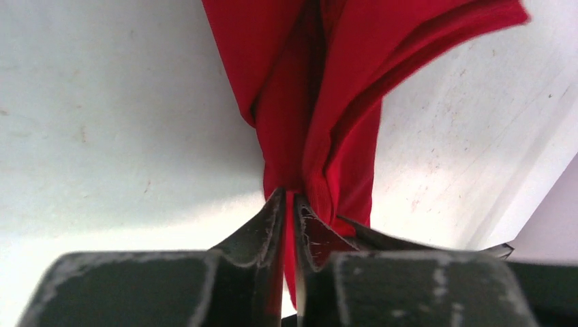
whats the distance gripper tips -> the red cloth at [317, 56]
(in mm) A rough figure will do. roughly 70 mm
